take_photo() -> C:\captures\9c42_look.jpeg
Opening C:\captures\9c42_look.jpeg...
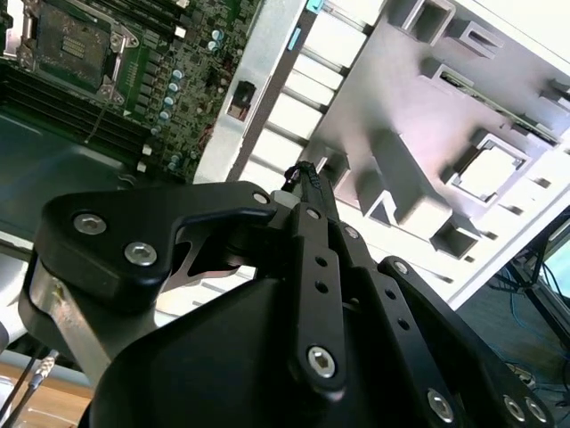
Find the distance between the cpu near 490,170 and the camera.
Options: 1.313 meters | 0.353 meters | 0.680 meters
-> 0.353 meters
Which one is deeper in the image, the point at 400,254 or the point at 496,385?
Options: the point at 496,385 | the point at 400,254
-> the point at 400,254
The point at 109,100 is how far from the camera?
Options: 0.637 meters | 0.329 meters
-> 0.329 meters
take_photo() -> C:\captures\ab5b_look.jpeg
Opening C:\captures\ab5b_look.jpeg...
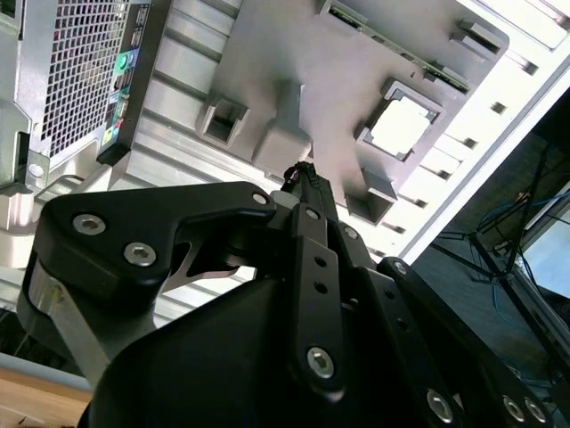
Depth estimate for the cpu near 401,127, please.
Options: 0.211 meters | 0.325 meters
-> 0.325 meters
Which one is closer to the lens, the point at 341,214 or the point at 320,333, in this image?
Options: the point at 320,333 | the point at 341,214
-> the point at 320,333
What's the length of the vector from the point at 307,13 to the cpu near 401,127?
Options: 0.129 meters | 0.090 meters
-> 0.129 meters
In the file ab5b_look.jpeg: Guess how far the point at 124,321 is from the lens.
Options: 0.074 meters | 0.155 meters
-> 0.074 meters
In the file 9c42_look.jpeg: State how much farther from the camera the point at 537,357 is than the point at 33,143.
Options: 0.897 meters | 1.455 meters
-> 1.455 meters
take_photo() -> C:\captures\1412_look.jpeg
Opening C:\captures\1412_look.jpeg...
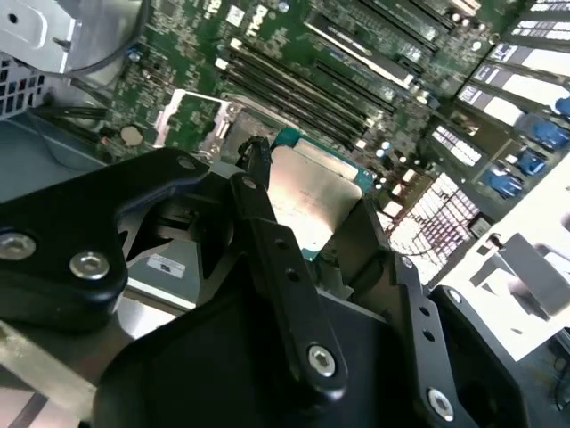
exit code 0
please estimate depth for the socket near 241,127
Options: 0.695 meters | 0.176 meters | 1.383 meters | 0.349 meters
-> 0.349 meters
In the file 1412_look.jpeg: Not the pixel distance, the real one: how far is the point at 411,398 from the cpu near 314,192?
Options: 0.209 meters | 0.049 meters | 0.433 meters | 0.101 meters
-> 0.101 meters
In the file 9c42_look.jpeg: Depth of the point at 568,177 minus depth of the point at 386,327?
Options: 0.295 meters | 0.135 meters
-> 0.295 meters
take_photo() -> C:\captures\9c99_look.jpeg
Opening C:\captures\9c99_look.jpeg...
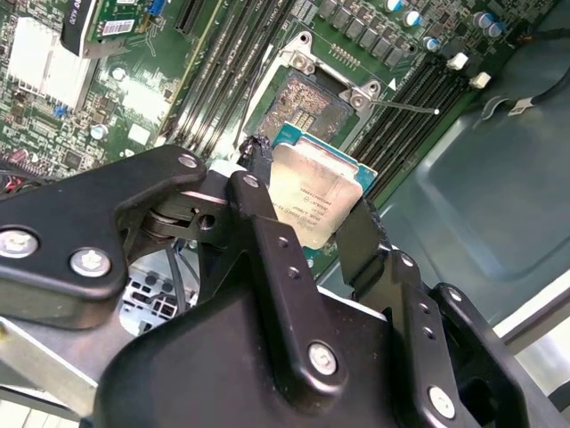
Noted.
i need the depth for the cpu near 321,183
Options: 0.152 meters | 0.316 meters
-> 0.152 meters
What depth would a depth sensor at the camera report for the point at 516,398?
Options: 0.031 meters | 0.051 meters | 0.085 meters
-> 0.085 meters
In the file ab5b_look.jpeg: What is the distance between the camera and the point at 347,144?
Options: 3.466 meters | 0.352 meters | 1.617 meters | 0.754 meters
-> 0.352 meters
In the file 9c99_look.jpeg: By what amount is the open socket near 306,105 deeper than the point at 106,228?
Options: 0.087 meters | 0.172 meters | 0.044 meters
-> 0.172 meters
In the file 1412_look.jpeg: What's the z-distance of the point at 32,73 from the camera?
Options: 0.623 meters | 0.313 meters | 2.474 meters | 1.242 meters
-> 0.313 meters
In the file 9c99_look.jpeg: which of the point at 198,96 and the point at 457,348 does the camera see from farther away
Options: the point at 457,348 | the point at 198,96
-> the point at 198,96
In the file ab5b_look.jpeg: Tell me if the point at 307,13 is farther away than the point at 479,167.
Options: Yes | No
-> No
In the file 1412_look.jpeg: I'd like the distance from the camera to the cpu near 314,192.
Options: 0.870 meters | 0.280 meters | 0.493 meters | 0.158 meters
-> 0.158 meters
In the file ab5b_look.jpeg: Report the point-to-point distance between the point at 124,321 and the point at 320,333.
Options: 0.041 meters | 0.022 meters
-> 0.041 meters
